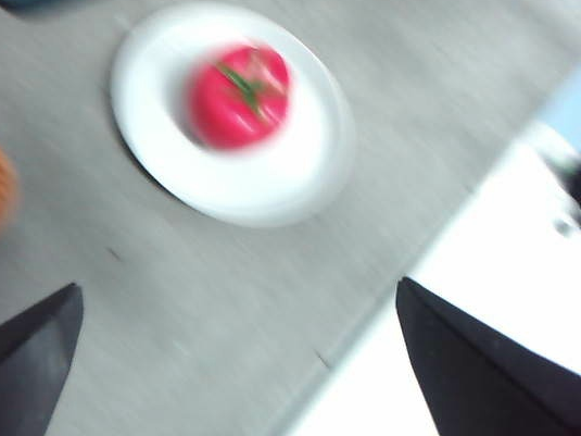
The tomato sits 246 mm from the gripper's fingertips.
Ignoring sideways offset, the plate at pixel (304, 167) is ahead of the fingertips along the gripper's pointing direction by 267 mm.
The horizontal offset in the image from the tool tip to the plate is 49 mm to the right.
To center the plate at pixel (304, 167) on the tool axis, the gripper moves 49 mm to the right and 61 mm down.
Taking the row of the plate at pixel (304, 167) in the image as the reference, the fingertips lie below it.
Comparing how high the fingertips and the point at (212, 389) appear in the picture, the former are higher.
